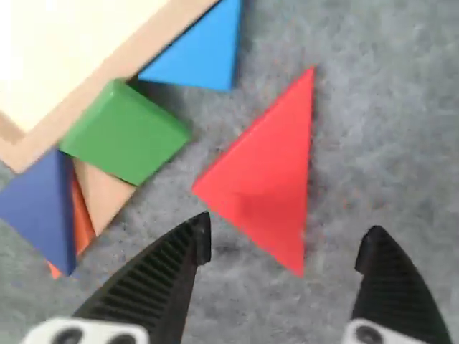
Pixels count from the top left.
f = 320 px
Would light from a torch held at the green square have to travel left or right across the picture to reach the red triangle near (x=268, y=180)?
right

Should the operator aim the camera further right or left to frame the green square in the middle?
left

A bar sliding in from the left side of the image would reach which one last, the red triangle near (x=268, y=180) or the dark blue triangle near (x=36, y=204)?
the red triangle

